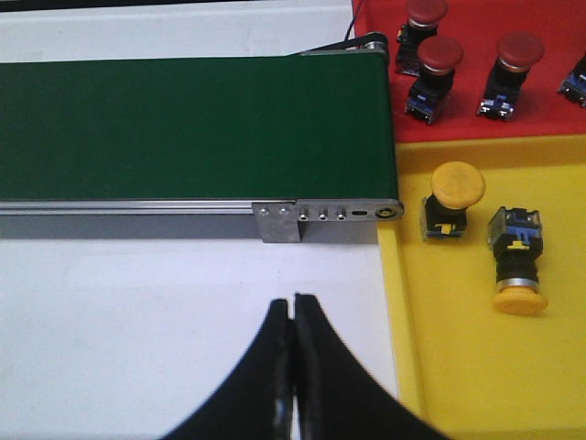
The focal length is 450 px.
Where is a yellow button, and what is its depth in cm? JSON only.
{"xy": [459, 185], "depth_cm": 32.6}
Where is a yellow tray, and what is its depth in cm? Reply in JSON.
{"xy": [485, 373], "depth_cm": 33.6}
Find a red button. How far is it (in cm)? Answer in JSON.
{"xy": [522, 49], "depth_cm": 37.9}
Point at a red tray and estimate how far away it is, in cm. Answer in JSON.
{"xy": [474, 22], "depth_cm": 51.0}
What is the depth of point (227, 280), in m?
0.390
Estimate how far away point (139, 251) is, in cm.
40.9
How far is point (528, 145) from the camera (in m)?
0.398
